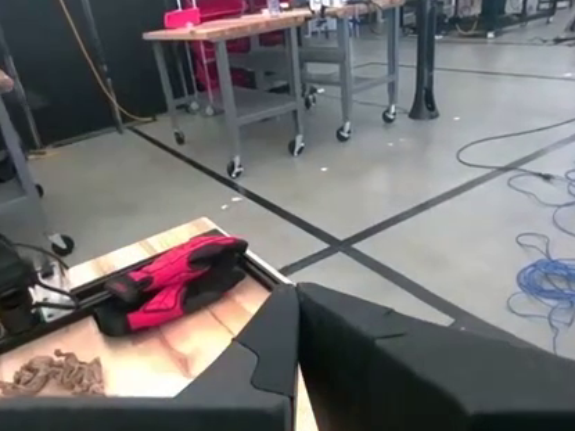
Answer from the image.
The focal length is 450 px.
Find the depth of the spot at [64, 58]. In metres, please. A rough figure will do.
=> 4.3 metres.
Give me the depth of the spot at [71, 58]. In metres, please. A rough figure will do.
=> 4.4 metres.
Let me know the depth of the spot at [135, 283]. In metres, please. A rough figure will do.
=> 0.7 metres.
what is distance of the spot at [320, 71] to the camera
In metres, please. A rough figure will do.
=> 4.1 metres.
